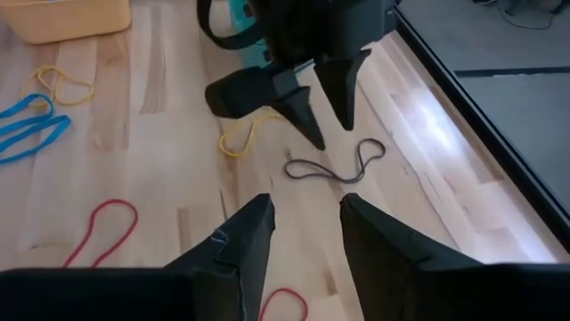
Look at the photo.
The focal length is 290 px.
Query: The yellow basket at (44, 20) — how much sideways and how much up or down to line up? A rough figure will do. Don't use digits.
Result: left by thirty-one centimetres; up by nine centimetres
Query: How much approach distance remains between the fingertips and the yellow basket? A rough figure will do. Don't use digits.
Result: thirty centimetres
